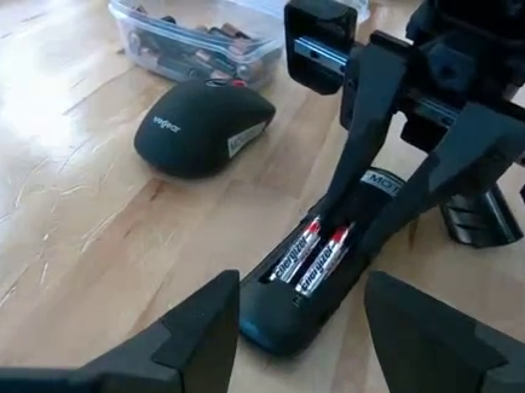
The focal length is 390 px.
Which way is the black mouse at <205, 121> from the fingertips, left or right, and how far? left: 4.7 centimeters
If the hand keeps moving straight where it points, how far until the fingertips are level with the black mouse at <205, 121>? 14.5 centimeters
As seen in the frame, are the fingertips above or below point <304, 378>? above
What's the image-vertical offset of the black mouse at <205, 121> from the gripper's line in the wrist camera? up: 3.1 centimeters
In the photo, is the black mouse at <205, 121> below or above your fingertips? above
